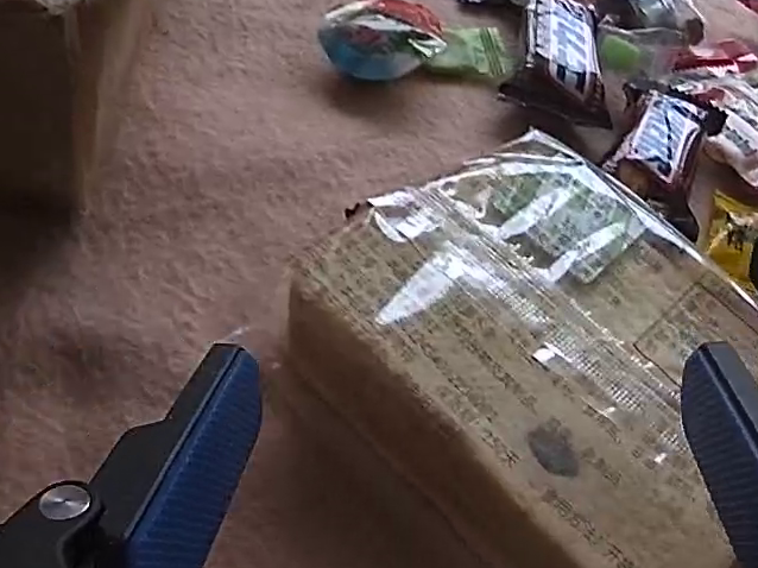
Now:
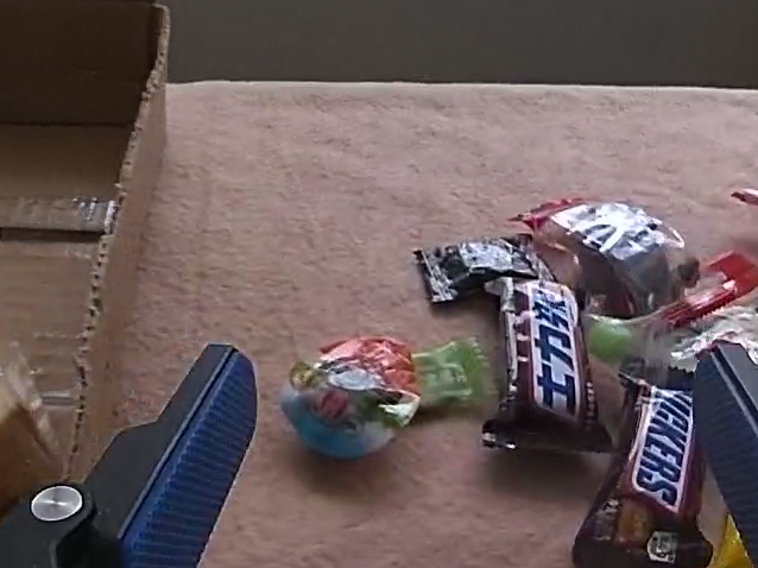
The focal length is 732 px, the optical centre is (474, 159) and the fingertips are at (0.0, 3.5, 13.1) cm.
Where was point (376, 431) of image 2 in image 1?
[403, 60]
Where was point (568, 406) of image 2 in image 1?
[578, 85]
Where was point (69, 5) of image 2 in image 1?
out of view
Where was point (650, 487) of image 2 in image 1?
[647, 158]
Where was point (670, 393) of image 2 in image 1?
[671, 99]
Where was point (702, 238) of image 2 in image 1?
[708, 20]
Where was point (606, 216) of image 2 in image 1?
out of view
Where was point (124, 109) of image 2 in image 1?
out of view
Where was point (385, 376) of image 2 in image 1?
[416, 24]
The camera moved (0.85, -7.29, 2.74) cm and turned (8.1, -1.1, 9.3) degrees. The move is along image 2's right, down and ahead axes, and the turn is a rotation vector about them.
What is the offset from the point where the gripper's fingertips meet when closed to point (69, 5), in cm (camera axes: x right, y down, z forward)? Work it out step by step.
In image 1: out of view, so can't triangulate
Estimated depth ~ 27.7 cm
Right of the camera ~ -17.5 cm
Down from the camera ~ -6.7 cm
From the fingertips = (right, down, depth) - fingertips = (-17.5, -6.7, 27.7) - (0.0, 3.5, 13.1) = (-17.5, -10.2, 14.6) cm
Is that point where the fingertips would close? no
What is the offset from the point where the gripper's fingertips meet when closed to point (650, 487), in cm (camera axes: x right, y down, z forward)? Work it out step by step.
In image 1: (647, 158)
Lens distortion: too large to triangulate
Estimated depth ~ 19.1 cm
Right of the camera ~ 5.1 cm
Down from the camera ~ 9.4 cm
From the fingertips = (right, down, depth) - fingertips = (5.1, 9.4, 19.1) - (0.0, 3.5, 13.1) = (5.1, 5.9, 6.0) cm
Is that point where the fingertips would close? no
